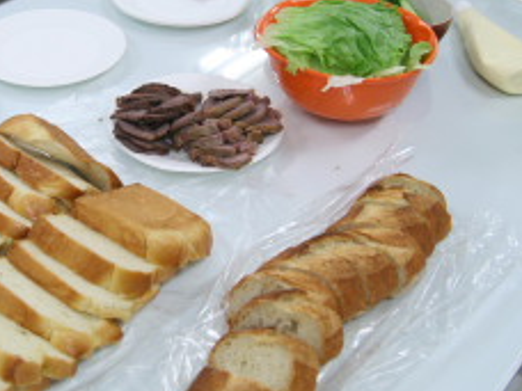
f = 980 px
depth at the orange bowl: 43.4 in
